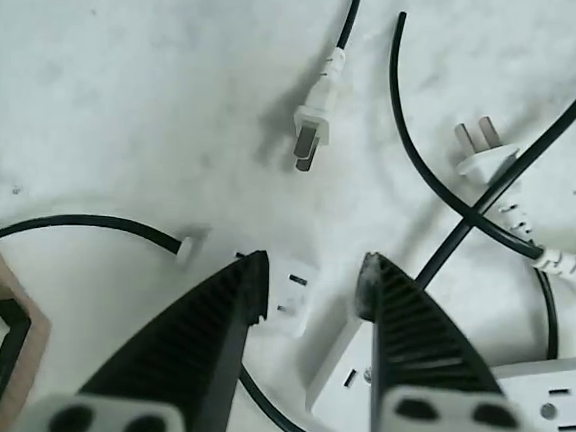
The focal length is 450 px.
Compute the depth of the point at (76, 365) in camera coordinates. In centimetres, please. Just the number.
17.8
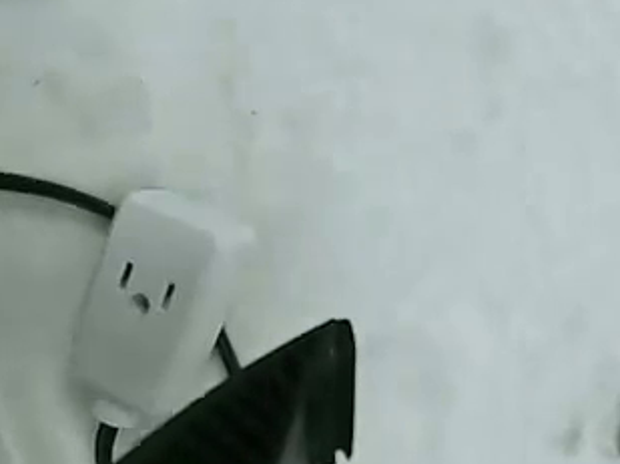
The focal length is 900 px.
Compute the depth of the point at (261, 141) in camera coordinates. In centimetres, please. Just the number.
23.5
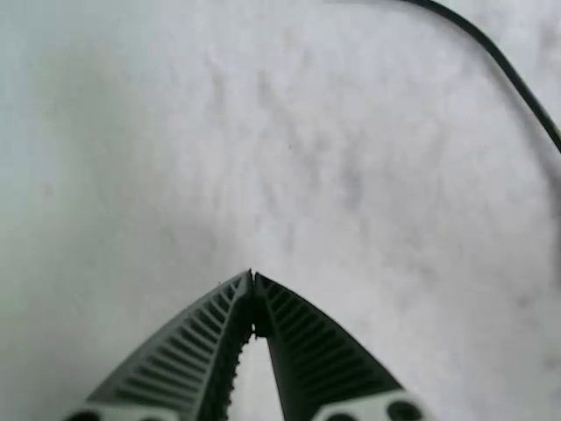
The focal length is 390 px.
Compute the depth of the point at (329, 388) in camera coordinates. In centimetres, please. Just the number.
8.3
